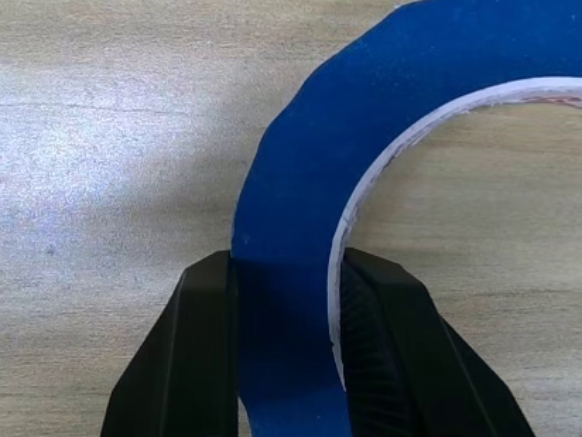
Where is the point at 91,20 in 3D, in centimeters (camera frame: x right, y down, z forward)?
(-4.0, -4.0, 10.8)

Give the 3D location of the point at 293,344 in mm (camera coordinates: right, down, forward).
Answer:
(0, 22, 97)

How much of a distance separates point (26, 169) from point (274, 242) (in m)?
0.054

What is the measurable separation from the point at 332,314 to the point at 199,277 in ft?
0.086

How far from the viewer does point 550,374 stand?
0.119 m

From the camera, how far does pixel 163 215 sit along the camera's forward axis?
11.2 cm

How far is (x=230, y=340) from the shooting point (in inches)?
2.77

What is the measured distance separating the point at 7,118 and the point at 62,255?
1.18 inches

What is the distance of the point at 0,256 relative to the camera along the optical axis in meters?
0.108

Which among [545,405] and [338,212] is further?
[545,405]

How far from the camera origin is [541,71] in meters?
0.101

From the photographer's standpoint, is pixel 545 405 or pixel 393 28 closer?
pixel 393 28

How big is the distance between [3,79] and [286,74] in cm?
5.7

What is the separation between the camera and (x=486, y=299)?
4.56 inches

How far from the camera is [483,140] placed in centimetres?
11.5

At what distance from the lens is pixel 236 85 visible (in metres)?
0.112

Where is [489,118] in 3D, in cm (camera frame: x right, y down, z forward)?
(3.9, -2.0, 11.5)

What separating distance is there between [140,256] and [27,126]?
0.035m

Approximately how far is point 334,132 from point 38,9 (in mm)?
64

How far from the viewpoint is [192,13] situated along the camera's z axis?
4.34 inches
